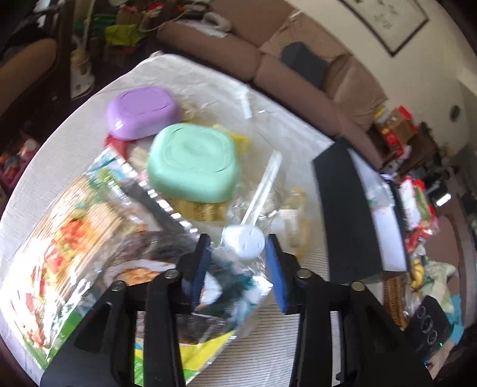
The camera sees the foil food bag at a depth of 0.116 meters.
The mint green box at <192, 164> measures 0.113 meters across.
The range from the camera to the sofa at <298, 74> is 1.028 meters.
